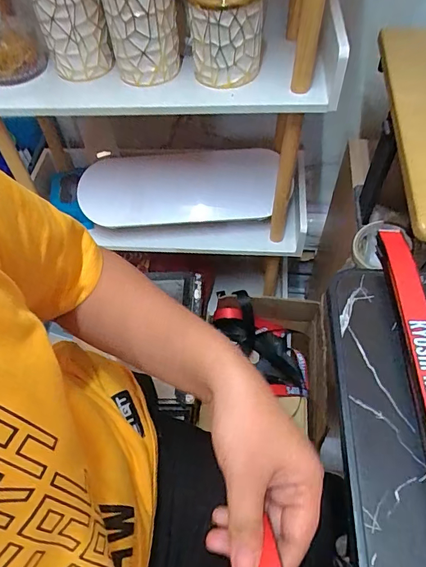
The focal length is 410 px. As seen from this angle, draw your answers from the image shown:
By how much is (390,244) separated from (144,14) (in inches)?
19.49

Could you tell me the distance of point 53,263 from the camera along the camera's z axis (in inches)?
11.94

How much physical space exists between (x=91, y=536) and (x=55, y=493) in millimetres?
48

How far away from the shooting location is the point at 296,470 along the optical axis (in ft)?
0.82

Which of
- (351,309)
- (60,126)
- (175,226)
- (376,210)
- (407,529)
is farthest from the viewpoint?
(60,126)

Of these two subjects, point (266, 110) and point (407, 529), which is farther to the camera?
point (266, 110)

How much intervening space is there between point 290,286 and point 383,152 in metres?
0.67

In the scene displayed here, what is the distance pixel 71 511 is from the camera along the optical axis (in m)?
0.23

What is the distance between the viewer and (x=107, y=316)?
34.9 centimetres

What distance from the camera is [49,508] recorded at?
212 millimetres

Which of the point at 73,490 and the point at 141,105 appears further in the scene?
the point at 141,105

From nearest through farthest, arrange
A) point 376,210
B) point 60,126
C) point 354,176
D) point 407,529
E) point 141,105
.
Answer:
point 407,529
point 141,105
point 376,210
point 354,176
point 60,126

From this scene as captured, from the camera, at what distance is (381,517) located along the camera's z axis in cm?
31.0

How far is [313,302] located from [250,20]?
1.785 feet

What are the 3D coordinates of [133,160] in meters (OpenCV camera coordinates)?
(-0.184, -0.282, 0.940)

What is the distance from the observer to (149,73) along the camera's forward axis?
66.0 cm

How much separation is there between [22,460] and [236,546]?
0.435ft

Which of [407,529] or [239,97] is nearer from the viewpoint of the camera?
[407,529]

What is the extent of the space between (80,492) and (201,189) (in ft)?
2.46

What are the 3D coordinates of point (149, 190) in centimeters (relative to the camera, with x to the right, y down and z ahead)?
(-15.3, -22.4, 97.8)

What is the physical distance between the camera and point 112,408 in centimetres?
40.4

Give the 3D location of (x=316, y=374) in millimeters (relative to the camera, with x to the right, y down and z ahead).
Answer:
(207, 182, 820)

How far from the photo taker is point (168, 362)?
1.042 feet
